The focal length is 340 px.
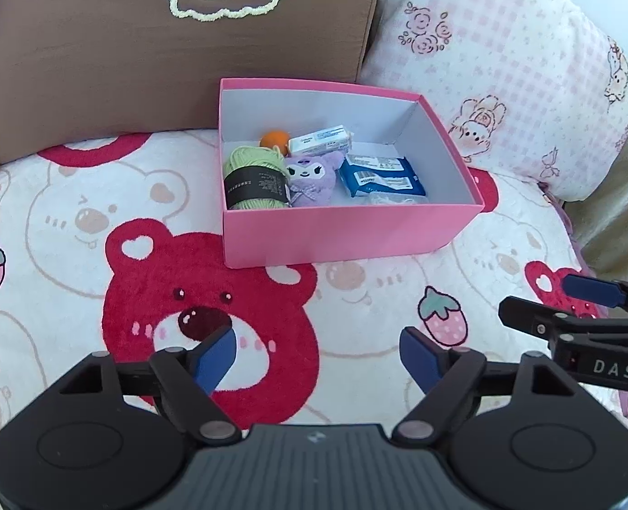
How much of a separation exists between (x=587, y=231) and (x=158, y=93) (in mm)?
1063

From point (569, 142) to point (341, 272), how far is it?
0.55m

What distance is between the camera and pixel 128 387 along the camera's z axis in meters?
0.09

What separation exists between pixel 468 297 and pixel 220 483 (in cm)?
42.6

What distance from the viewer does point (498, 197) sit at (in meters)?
0.53

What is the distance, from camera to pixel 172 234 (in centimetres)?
36.8

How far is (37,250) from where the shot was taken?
12.26 inches

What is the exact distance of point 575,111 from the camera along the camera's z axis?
1.455 feet

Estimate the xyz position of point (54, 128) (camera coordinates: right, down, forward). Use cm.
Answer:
(-37.7, -18.2, 35.5)

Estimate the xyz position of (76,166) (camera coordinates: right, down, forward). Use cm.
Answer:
(-33.6, -12.4, 37.7)

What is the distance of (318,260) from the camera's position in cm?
38.9

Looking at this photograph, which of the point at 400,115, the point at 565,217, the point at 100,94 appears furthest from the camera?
the point at 565,217

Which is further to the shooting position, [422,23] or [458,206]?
[422,23]

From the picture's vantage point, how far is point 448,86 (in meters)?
0.43

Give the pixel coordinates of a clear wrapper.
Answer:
(395, 198)

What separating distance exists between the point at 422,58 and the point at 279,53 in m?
0.20

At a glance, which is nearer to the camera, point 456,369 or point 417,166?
point 456,369

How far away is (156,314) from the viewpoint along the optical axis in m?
0.32
